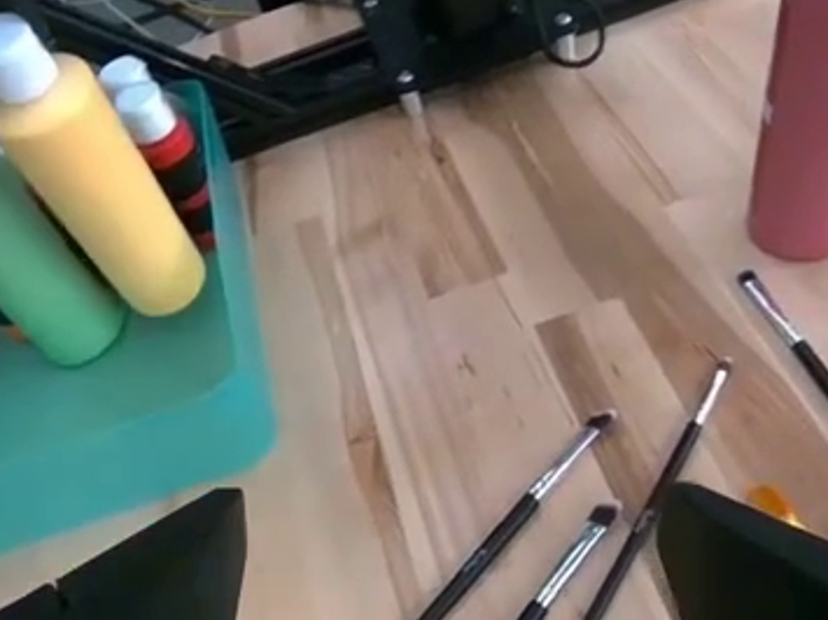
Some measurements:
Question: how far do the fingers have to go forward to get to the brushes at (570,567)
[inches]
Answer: 6.1 inches in the pointing direction.

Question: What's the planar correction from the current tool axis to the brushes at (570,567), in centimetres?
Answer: You'd move 5.7 centimetres to the right and 11.5 centimetres down.

